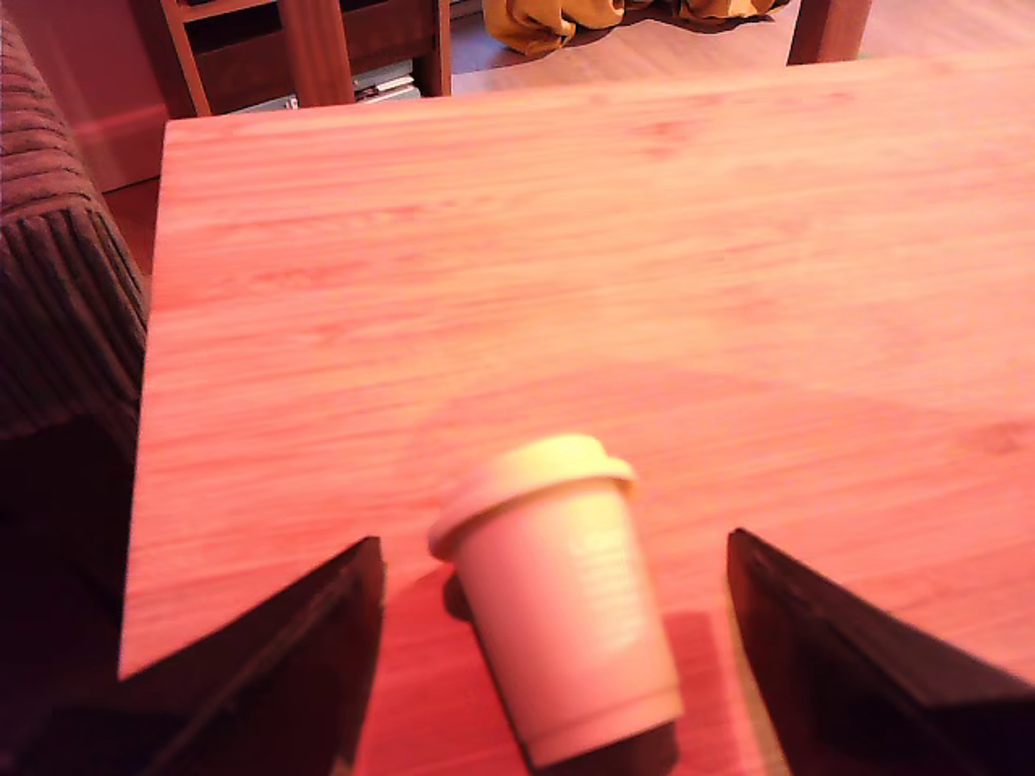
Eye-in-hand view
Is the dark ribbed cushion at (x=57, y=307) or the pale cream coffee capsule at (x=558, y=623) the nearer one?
pale cream coffee capsule
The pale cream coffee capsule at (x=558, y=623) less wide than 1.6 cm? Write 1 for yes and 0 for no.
0
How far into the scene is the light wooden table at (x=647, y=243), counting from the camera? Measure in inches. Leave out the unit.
7.8
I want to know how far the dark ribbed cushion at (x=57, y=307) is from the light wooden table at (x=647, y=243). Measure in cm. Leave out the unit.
37.6
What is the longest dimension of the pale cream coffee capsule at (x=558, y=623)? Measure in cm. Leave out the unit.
4.3
